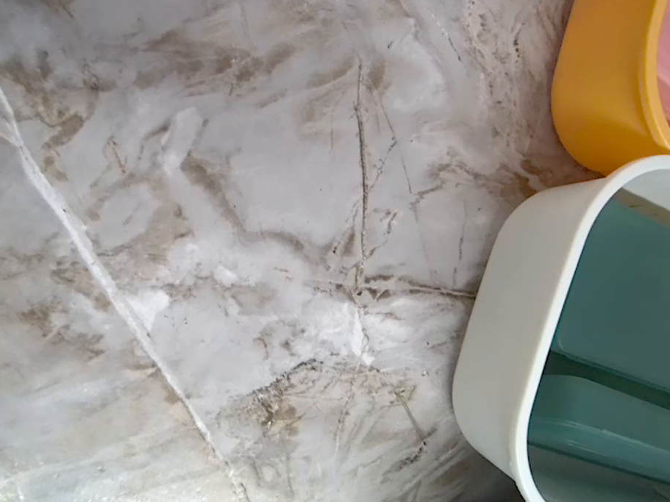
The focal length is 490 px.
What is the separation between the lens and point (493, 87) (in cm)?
29.0

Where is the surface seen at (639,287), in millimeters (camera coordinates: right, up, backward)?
(138, -17, -258)

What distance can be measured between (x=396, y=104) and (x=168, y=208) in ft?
0.413

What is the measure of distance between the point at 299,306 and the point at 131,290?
0.269ft

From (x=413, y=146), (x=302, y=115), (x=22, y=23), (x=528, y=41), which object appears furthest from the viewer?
(x=528, y=41)

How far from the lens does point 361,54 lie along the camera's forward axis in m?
0.257

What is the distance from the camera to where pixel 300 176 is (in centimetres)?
24.5

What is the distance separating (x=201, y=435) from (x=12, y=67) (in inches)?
6.81

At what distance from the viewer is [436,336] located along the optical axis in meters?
0.282

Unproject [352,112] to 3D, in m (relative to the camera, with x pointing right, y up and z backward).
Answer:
(0.006, 0.063, -0.256)

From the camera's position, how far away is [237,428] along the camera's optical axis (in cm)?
23.5

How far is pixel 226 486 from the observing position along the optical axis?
23.4 cm

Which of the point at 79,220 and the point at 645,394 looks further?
the point at 645,394

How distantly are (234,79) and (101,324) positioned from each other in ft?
0.397

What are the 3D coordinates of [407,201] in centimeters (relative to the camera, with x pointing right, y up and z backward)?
(3.5, 2.3, -27.1)

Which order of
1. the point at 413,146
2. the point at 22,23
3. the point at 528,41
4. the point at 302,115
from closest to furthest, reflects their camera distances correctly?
1. the point at 22,23
2. the point at 302,115
3. the point at 413,146
4. the point at 528,41

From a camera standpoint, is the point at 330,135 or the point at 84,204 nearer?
the point at 84,204

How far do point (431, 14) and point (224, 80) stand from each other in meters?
0.113

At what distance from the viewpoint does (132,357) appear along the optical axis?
21.3 centimetres

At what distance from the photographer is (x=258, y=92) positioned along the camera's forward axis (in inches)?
9.27

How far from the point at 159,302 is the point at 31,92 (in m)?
0.098

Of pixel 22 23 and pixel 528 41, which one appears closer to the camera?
pixel 22 23

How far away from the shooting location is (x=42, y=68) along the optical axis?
0.641 feet
